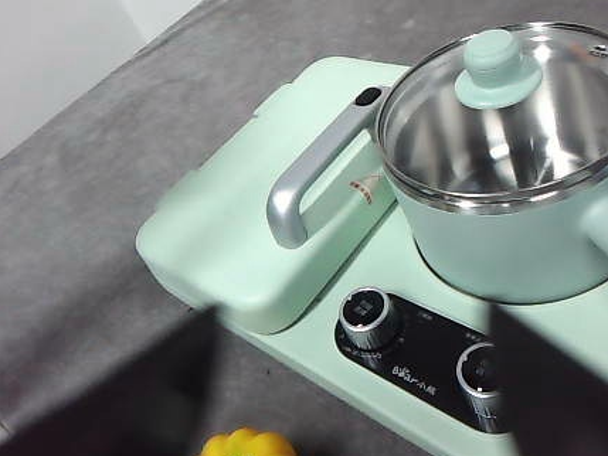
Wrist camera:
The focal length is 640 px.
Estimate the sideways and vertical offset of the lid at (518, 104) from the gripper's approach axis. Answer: 0.096 m to the right and 0.025 m down.
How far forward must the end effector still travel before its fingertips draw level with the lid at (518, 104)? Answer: 0.247 m.
